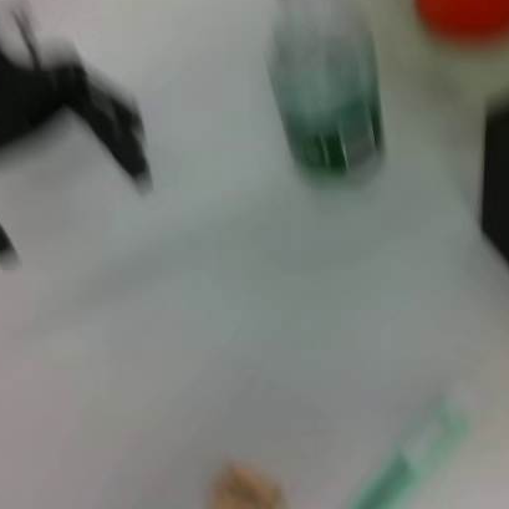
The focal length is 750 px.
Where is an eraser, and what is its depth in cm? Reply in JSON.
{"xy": [245, 488], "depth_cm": 38.6}
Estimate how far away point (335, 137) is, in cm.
46.7
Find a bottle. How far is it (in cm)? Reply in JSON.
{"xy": [326, 98], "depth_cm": 44.7}
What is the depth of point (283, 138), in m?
0.549
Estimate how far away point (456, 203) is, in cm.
48.5
